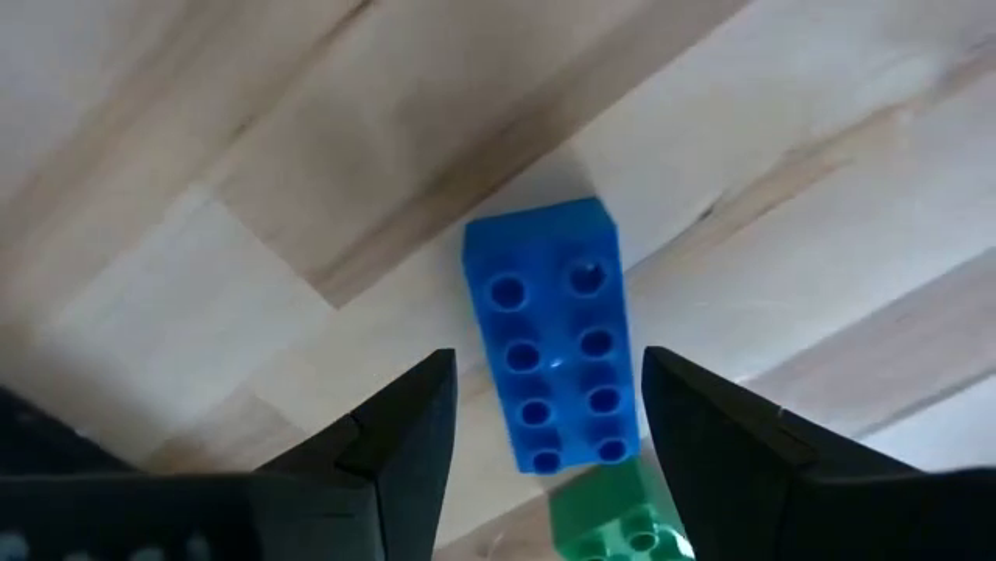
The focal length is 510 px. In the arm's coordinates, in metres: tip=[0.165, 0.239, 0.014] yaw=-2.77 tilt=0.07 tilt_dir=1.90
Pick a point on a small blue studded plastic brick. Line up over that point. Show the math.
Small blue studded plastic brick: pixel (540, 254)
Spot straight below the gripper: (556, 364)
Error right in the picture ≈ -0.004 m
Error up in the picture ≈ 0.026 m
Picture right, in the arm's axes = (cos(yaw), sin(yaw)) = (cos(-2.77), sin(-2.77)) = (-0.932, -0.363)
Picture up, in the arm's axes = (-sin(yaw), cos(yaw)) = (0.363, -0.932)
Move = error right × picture right + error up × picture up = -0.004 × (-0.932, -0.363) + 0.026 × (0.363, -0.932) = (0.013, -0.023) m
New position = tip + move = (0.165, 0.239) + (0.013, -0.023) = (0.178, 0.216) m
Distance to move = √(0.013² + (-0.023)²) = 0.026 m
Lined up before the move (within 0.02 m)? 0.026 ≥ 0.02, so no
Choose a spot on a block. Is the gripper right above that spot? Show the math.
Block: pixel (613, 513)
Spot straight below the gripper: (556, 364)
Error right in the picture ≈ 0.020 m
Error up in the picture ≈ -0.057 m
Picture right, in the arm's axes = (cos(yaw), sin(yaw)) = (cos(-2.77), sin(-2.77)) = (-0.932, -0.363)
Picture up, in the arm's axes = (-sin(yaw), cos(yaw)) = (0.363, -0.932)
Move = error right × picture right + error up × picture up = 0.020 × (-0.932, -0.363) + (-0.057) × (0.363, -0.932) = (-0.039, 0.046) m
New position = tip + move = (0.165, 0.239) + (-0.039, 0.046) = (0.126, 0.285) m
Distance to move = √((-0.039)² + 0.046²) = 0.060 m
Lined up (within 0.02 m)? 0.060 ≥ 0.02, so no
